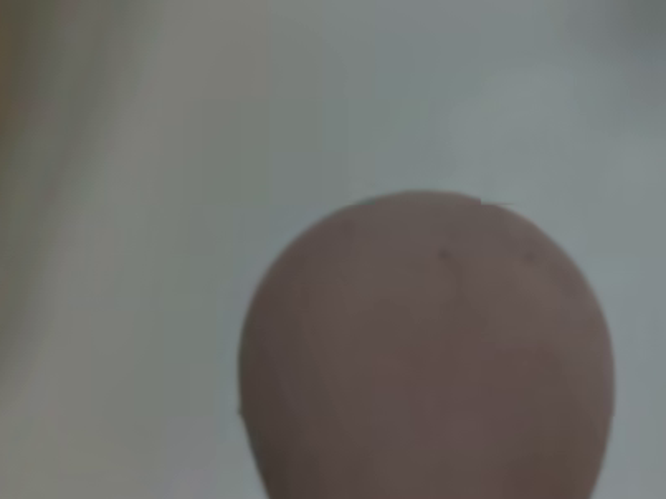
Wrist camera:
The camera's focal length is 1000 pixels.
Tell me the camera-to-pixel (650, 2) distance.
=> 326 mm
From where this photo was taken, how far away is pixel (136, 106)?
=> 360 mm
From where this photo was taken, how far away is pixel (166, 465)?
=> 335 mm
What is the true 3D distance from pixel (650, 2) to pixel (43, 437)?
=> 247 mm
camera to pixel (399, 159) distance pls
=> 336 mm
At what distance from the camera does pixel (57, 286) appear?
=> 355 mm
